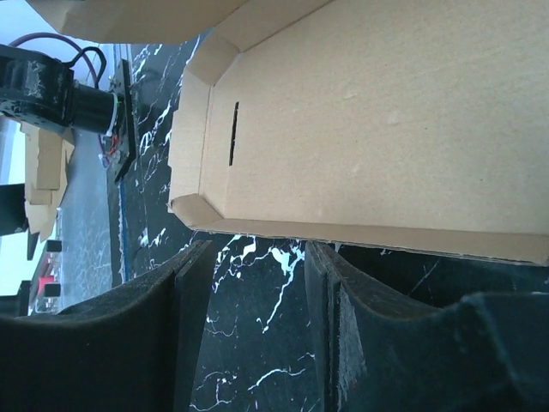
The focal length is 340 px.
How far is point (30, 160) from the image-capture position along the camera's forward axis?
888 mm

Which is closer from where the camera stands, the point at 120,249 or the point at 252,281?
the point at 252,281

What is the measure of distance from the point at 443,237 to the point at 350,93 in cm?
8.9

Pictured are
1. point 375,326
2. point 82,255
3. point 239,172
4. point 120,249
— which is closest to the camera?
point 375,326

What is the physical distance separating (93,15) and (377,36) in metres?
0.15

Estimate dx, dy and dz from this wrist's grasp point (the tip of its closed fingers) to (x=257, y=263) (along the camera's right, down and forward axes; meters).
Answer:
(-0.003, 0.018, 0.068)

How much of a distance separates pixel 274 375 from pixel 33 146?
0.94 meters

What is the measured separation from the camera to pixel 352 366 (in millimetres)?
81

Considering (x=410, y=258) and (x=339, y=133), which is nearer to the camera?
(x=410, y=258)

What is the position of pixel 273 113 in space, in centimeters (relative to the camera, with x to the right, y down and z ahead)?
(-0.1, -6.3, 22.3)

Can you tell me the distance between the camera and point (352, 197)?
168 mm

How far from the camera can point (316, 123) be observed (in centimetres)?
19.2

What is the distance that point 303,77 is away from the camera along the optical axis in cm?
20.4

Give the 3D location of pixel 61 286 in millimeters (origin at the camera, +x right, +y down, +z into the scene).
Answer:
(-471, 170, 736)

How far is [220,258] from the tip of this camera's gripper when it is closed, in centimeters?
10.8

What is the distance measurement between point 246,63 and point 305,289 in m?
0.17

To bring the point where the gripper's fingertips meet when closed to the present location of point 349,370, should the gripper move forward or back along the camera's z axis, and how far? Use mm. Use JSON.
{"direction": "back", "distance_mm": 65}

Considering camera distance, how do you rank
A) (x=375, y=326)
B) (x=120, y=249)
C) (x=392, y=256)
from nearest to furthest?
(x=375, y=326), (x=392, y=256), (x=120, y=249)

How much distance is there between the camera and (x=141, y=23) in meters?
0.20

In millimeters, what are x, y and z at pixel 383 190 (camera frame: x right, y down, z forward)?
(50, -8, 155)

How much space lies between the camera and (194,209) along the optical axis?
260mm

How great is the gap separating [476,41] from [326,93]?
0.252 ft

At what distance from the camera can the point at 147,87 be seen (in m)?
0.42

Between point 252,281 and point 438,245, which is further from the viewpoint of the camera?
point 252,281

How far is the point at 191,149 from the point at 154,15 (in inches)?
4.30

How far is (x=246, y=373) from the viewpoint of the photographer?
213 mm

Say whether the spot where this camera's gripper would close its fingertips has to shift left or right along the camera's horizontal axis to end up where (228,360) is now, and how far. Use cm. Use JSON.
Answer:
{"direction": "left", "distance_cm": 2.4}
